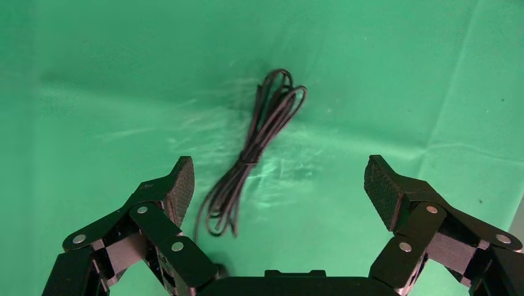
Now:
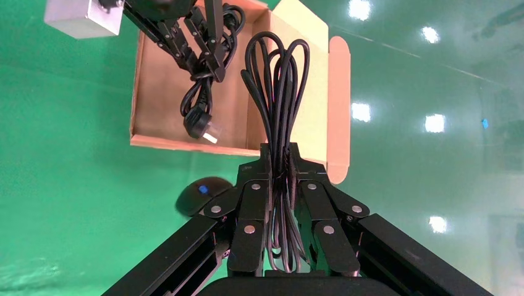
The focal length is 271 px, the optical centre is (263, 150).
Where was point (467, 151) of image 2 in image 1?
out of view
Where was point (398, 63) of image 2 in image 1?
out of view
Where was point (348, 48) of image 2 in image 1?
out of view
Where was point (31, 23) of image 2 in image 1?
out of view
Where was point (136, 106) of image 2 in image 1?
out of view
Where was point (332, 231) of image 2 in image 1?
on the gripper
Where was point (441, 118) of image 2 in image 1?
out of view
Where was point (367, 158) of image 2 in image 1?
out of view
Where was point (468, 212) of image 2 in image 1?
out of view
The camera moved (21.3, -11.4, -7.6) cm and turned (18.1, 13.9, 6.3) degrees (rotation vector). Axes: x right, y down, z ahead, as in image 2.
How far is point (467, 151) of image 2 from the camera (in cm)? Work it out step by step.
Match in image 1: out of view, so can't triangulate
Depth by eye ≈ 75.8 cm
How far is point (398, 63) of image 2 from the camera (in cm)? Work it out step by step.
Match in image 1: out of view, so can't triangulate
Depth by eye ≈ 65.3 cm
